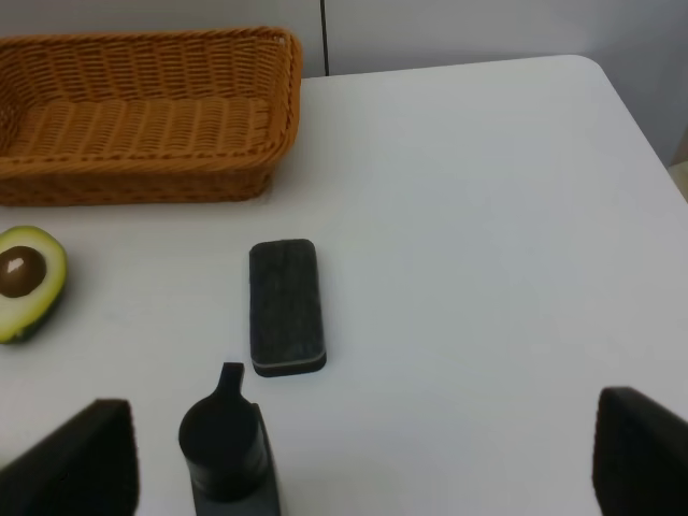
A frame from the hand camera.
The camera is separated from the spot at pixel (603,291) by 462 millimetres.
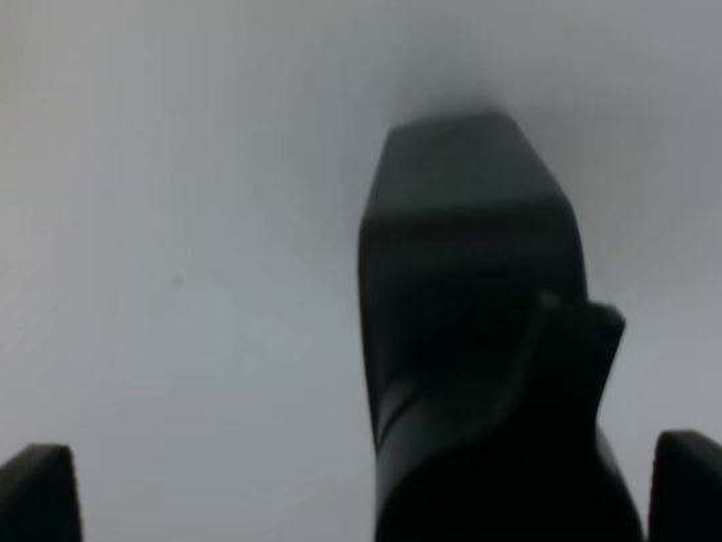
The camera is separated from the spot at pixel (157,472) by 260 millimetres.
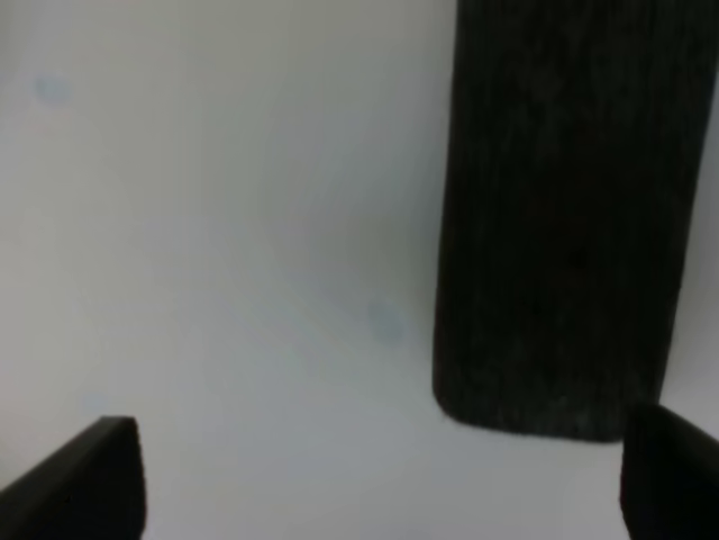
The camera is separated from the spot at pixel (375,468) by 190 millimetres.
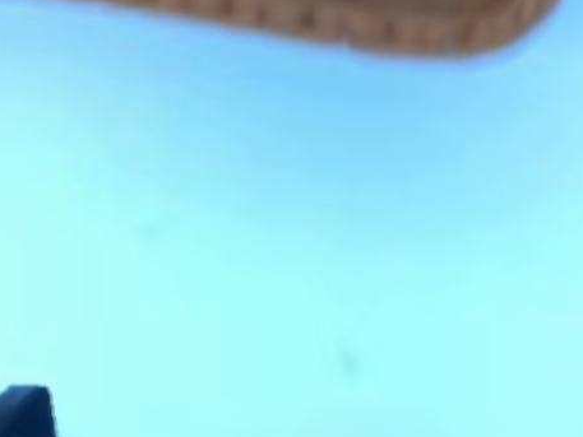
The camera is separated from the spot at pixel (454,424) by 335 millimetres.
